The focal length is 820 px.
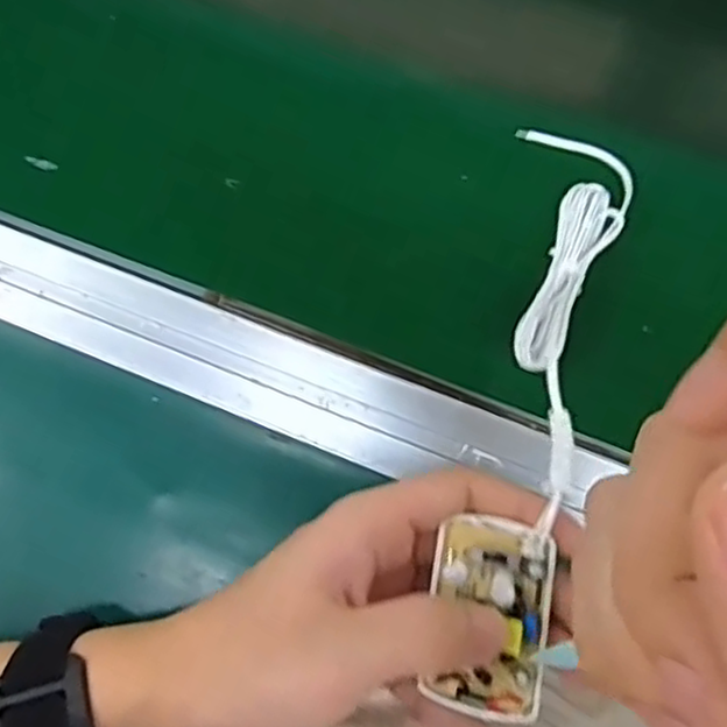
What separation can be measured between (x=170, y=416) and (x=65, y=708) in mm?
121

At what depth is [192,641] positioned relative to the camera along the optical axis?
10.82 inches

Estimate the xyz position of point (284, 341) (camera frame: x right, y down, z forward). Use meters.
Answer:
(-0.036, -0.011, 0.356)

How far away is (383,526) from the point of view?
11.11 inches

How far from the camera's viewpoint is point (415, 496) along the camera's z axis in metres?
0.290

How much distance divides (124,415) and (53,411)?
0.104 feet

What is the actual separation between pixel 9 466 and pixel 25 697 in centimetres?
11.3

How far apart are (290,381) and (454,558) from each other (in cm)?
10.7

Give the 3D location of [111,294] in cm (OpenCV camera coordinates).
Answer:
(-11.6, -3.2, 36.1)

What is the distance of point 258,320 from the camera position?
1.171ft

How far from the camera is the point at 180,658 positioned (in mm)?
272

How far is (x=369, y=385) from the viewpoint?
35.9cm

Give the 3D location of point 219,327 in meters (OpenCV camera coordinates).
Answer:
(-0.064, -0.017, 0.355)

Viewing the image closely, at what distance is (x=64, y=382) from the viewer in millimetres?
347

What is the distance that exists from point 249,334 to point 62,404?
0.087 meters

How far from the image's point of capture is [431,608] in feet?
0.857

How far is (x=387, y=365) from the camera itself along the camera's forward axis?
0.369 metres
